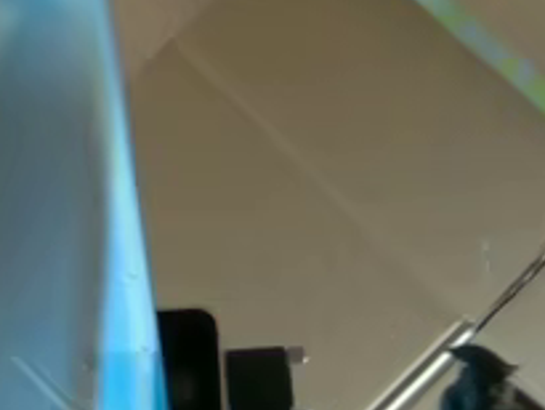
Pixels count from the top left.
Depth reading at the point at (320, 147)?
A: 0.948 meters
B: 1.870 meters
A
What distance separates the point at (519, 51) from the camera?
A: 7.086 meters
B: 1.752 meters
C: 3.524 meters
D: 0.871 meters
D
Is the point at (299, 25) less than 2 meters from the camera?
A: No
B: Yes
B
